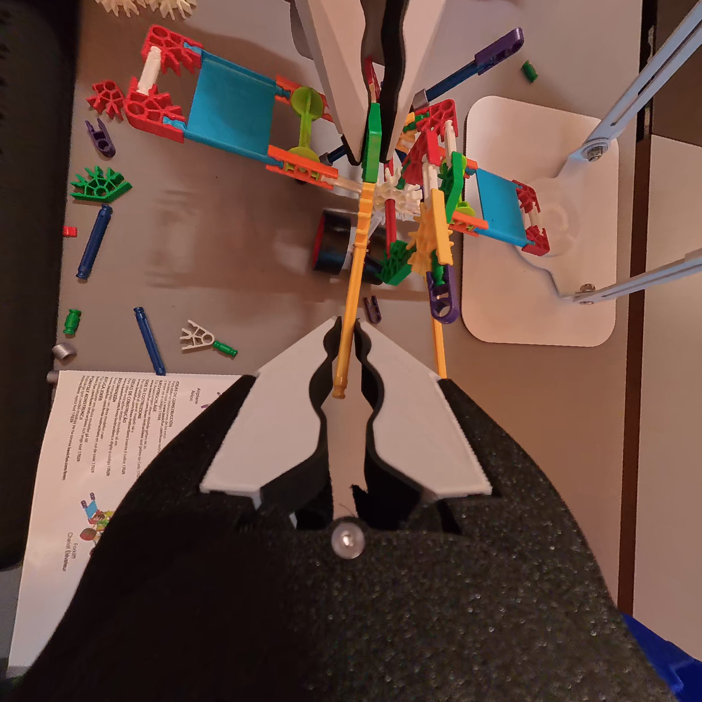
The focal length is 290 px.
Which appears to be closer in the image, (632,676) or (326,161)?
(632,676)

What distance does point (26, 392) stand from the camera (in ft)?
0.627

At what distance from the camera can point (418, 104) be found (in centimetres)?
17.7

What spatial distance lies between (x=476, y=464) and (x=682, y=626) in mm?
485

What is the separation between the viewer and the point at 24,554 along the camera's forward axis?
0.185 m

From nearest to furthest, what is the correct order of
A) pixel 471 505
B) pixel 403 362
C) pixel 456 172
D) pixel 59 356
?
pixel 471 505 < pixel 403 362 < pixel 456 172 < pixel 59 356

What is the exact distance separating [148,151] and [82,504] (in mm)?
252

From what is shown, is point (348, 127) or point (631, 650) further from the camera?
point (348, 127)

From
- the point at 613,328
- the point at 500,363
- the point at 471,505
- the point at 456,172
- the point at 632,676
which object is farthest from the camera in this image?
the point at 613,328

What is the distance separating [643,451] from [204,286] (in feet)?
1.479

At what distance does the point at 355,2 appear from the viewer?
4.61 inches

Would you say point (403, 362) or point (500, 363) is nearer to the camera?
point (403, 362)

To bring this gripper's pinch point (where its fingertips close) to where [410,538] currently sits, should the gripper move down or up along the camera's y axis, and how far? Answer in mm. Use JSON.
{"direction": "down", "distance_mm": 48}

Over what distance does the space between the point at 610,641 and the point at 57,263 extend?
0.308m

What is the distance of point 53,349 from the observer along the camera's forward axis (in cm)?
19.9

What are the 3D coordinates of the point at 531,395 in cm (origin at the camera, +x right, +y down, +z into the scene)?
(17.2, 4.3, 28.1)

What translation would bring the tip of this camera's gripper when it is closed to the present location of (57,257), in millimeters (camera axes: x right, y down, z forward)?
(-204, -50, 51)

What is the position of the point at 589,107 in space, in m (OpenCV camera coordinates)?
(0.240, -0.244, 0.296)

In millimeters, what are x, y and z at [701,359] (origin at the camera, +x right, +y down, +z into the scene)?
(382, 10, 321)

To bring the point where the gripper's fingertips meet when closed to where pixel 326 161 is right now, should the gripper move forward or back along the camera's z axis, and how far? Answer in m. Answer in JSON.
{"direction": "forward", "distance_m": 0.064}

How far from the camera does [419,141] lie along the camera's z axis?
5.76 inches

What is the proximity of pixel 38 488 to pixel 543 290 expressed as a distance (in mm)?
419

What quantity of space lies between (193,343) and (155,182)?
0.124 metres

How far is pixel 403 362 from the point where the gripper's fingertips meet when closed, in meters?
0.056

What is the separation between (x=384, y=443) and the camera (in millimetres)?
74

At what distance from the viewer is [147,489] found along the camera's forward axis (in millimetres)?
63

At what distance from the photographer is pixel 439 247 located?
0.411 ft
